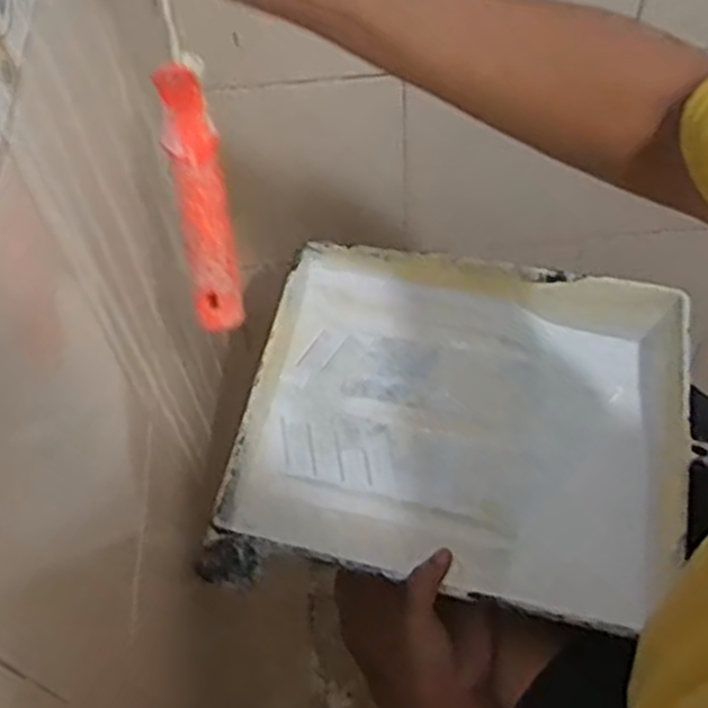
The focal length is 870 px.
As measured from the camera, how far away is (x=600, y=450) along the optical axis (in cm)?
71.2

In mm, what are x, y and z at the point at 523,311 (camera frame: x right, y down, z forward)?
(151, -38, 774)

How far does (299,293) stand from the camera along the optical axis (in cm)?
76.1

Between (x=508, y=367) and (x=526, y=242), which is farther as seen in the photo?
(x=526, y=242)

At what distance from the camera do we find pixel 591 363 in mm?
763

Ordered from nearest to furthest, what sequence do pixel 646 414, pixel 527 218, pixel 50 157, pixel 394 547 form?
pixel 50 157 < pixel 394 547 < pixel 646 414 < pixel 527 218

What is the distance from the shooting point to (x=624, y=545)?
2.195ft

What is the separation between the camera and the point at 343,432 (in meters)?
0.718

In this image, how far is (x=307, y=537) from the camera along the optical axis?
0.646 metres

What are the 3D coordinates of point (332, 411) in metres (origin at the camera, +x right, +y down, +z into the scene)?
(-0.018, 0.048, 0.729)

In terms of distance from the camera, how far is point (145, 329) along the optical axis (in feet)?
1.964

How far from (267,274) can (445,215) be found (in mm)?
200

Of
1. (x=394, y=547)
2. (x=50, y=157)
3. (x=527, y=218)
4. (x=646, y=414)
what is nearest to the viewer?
(x=50, y=157)

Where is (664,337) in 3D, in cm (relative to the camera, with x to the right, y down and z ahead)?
(26.3, -1.4, 73.9)

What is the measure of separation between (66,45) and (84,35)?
3.6 cm

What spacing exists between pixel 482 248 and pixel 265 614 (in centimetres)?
86.9

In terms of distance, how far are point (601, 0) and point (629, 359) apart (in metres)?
0.300

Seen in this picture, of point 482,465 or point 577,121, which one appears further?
point 482,465

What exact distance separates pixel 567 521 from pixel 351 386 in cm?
20.6

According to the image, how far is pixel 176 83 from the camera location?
46.4cm

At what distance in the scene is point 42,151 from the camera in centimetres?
42.1

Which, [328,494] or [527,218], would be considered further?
[527,218]

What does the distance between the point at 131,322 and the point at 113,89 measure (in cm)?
15.1
